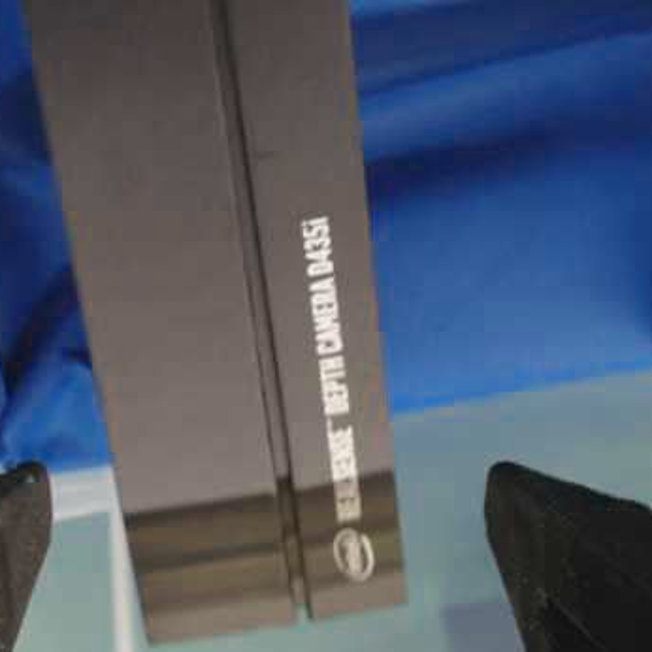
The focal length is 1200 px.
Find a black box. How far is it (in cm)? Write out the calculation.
Location: (204, 127)
Endpoints: (87, 322), (372, 281)
Size in the image = sqrt((372 - 87)**2 + (322 - 281)**2) = 288 px
Physical size ~ 5.2 cm
Depth = focal length * physical size / size in the image = 1200 * 5.2 / 288 = 21.7 cm
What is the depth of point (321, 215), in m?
0.214
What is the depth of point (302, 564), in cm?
24.4
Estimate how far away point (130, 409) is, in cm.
22.4
